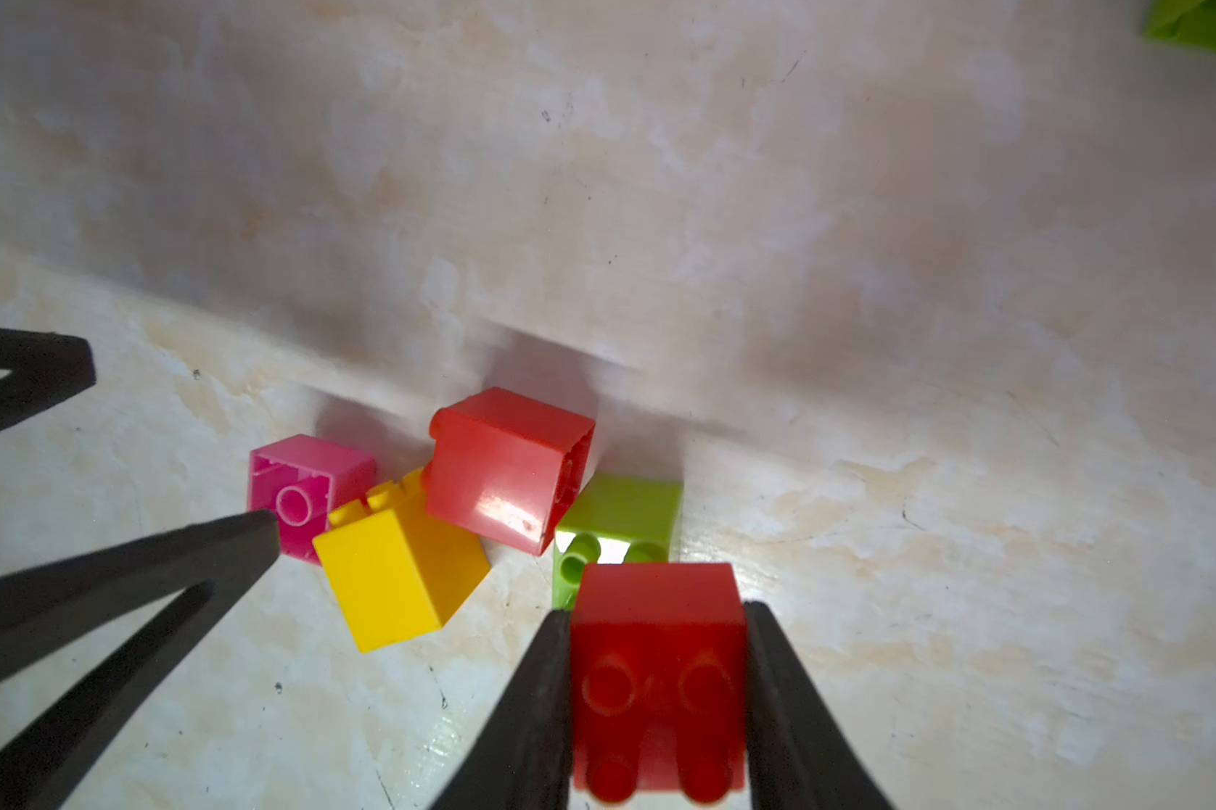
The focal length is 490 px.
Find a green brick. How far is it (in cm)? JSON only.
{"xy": [617, 524], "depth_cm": 13.7}
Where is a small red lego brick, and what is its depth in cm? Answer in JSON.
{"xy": [660, 618], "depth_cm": 8.6}
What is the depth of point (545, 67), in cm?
15.7
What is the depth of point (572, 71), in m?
0.155
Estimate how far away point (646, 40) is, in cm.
15.1
